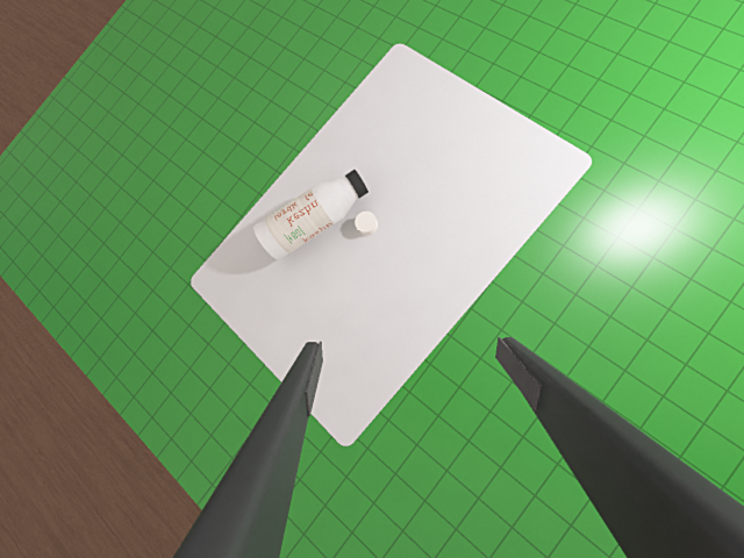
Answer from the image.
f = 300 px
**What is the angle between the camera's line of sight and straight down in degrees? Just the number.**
13

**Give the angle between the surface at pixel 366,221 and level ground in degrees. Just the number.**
0

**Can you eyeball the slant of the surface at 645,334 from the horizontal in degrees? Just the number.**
0

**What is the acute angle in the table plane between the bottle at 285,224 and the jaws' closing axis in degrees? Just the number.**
30

